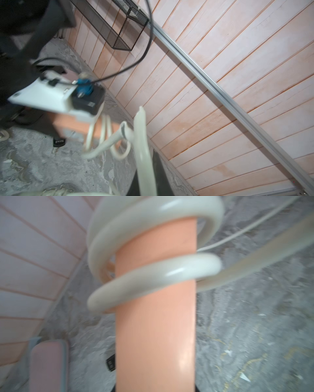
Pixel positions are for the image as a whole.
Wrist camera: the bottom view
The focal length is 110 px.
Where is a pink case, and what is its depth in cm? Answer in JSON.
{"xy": [49, 366], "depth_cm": 24.4}
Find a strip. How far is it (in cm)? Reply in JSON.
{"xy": [155, 332], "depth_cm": 5.3}
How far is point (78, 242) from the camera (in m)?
0.315
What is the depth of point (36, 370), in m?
0.242
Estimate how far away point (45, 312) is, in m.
0.310
